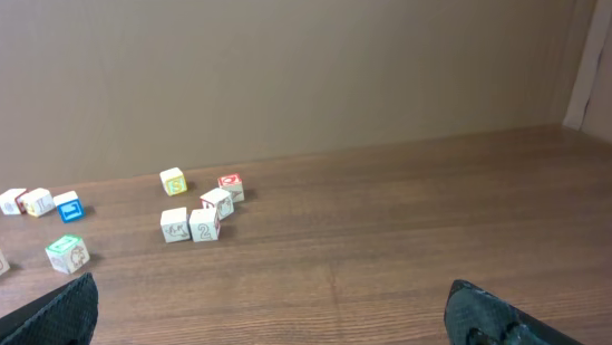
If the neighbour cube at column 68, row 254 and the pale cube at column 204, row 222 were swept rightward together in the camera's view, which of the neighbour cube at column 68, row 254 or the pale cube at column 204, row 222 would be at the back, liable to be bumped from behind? The neighbour cube
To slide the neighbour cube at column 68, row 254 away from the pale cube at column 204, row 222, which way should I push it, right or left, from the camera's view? Left
